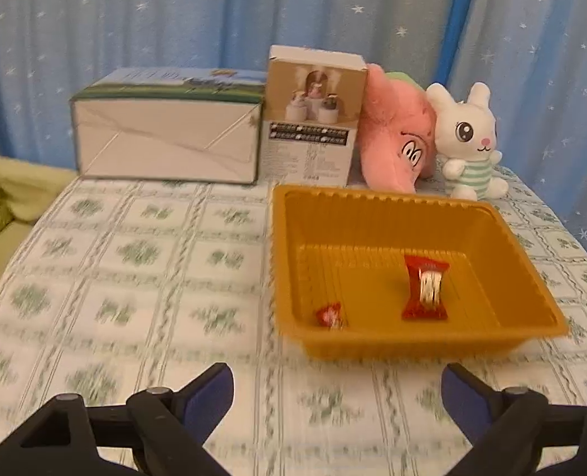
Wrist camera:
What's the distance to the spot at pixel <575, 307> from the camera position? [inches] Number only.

17.3

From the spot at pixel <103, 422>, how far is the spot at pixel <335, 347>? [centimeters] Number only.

26.0

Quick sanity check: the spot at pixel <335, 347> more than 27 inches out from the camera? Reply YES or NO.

NO

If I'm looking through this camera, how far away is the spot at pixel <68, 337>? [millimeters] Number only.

342

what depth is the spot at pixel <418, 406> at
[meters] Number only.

0.321

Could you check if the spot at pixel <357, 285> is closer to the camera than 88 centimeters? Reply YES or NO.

YES

